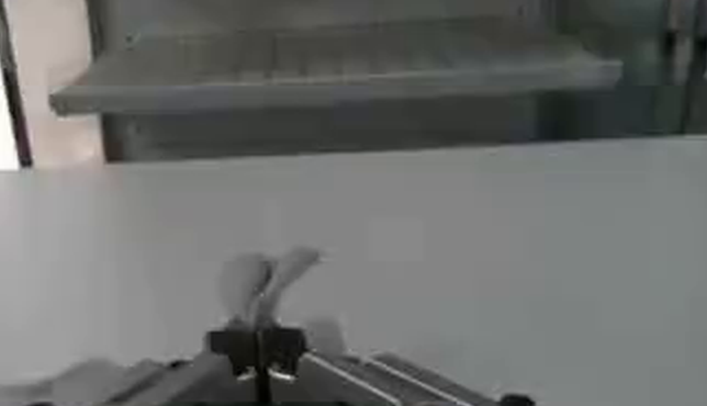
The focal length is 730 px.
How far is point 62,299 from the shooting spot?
412mm

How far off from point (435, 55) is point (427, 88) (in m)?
0.117

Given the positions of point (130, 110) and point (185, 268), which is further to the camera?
point (130, 110)

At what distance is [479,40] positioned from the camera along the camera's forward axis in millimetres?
1322

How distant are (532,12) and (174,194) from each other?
1.101 meters

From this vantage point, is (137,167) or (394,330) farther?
(137,167)

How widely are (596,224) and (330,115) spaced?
3.462 feet

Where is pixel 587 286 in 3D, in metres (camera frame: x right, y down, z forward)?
(0.125, 0.046, 0.425)

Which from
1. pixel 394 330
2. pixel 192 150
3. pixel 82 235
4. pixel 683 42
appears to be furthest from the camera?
pixel 192 150

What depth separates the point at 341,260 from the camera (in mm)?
455

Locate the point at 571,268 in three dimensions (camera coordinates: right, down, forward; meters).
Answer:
(0.123, 0.038, 0.444)

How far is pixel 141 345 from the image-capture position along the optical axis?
36.8cm

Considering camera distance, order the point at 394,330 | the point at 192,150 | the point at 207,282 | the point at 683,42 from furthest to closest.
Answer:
the point at 192,150
the point at 683,42
the point at 207,282
the point at 394,330

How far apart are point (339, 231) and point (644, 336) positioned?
0.633 ft

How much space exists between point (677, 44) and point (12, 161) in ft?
4.986

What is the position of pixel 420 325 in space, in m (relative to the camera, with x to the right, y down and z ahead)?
(0.032, 0.063, 0.386)

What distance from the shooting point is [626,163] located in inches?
23.63

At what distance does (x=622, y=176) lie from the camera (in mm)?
576

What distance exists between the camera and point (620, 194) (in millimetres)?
544

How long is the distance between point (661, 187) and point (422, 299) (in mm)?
234

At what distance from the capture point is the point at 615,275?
435 millimetres

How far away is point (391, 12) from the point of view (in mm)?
1480

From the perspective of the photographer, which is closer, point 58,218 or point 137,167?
point 58,218
